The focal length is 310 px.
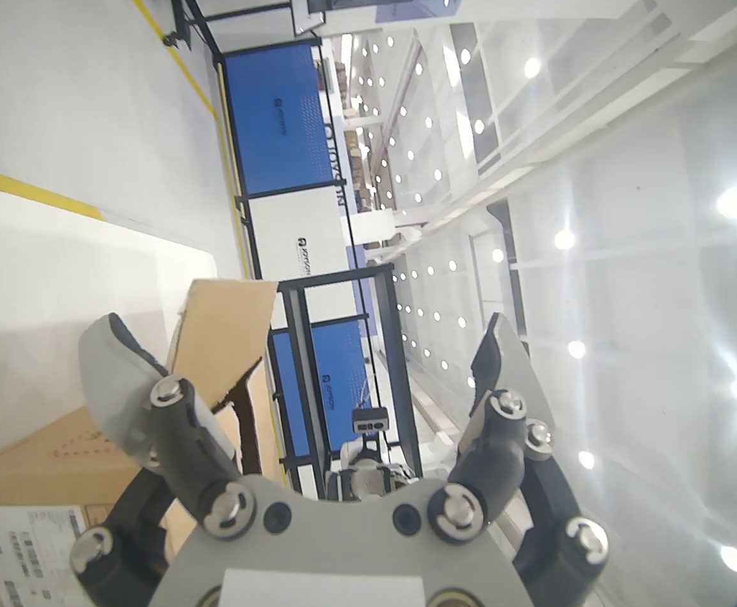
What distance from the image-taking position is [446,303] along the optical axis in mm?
6023

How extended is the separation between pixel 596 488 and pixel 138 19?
578.8 centimetres

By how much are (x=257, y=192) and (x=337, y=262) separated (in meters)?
1.106

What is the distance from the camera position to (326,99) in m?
3.096

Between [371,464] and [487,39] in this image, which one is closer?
[371,464]

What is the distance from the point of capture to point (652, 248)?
8.374ft

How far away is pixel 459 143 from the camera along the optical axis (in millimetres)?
4689

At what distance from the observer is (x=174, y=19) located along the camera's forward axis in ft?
6.714

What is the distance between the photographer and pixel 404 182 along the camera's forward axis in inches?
243.12

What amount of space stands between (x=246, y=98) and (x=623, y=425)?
199.28 inches

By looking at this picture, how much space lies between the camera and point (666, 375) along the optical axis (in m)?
2.578

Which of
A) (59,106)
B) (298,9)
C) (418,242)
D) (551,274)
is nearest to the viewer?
(59,106)

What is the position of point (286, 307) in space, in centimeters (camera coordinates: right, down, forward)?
(-26.4, 1.2, 96.6)

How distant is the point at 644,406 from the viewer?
2803 mm

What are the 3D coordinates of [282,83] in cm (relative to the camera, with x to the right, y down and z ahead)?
(-89.4, -230.2, 304.1)

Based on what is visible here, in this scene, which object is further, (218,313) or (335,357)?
(335,357)

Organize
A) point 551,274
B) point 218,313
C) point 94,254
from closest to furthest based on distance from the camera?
point 218,313 < point 94,254 < point 551,274

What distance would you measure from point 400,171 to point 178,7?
4.658 meters

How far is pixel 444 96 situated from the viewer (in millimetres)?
4613

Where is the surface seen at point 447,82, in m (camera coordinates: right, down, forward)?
(1.175, -3.263, 4.458)

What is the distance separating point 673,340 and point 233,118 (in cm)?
450.0

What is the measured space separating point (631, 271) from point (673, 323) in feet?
1.795
